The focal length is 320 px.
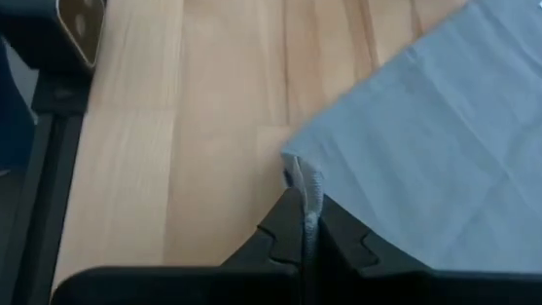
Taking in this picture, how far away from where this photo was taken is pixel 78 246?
0.481 feet

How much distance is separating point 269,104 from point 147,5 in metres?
0.10

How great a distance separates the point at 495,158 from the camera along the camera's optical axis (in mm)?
220

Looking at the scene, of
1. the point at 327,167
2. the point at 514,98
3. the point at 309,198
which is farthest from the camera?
the point at 514,98

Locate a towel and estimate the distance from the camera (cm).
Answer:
(431, 144), 21.3 cm

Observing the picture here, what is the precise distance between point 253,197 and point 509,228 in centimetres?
17.1

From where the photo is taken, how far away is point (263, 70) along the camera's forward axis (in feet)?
0.66

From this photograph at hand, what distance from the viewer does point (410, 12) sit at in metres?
0.26

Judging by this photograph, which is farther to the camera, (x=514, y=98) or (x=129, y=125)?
(x=514, y=98)

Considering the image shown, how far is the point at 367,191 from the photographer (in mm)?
191

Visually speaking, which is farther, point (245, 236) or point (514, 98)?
point (514, 98)

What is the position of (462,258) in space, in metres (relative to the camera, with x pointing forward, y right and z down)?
(0.189, 0.116, 0.064)

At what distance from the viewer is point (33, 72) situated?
0.16m

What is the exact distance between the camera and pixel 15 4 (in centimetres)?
12.3

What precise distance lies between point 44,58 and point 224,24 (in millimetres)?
103

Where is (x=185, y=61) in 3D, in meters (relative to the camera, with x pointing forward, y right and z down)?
(0.190, -0.051, -0.054)

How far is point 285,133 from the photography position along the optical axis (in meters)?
0.19

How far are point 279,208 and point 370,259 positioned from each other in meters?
0.03
